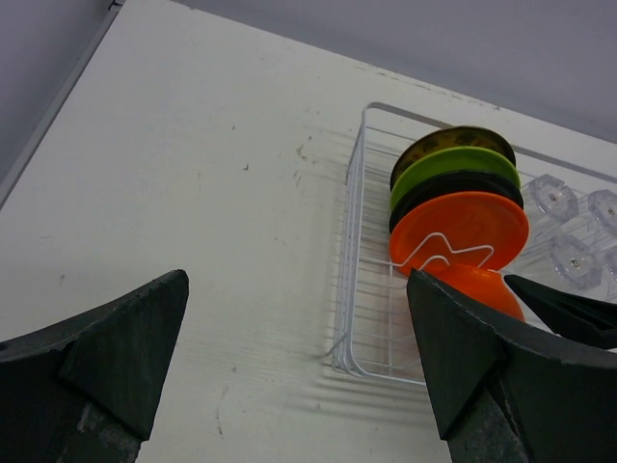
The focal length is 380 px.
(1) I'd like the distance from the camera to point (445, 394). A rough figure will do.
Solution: 11 centimeters
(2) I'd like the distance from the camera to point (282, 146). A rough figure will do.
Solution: 52 centimeters
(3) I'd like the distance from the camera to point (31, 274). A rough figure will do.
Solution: 36 centimeters
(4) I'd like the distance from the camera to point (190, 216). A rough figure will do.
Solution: 43 centimeters
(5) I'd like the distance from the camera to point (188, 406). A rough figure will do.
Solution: 35 centimeters
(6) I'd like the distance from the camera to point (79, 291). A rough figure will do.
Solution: 37 centimeters
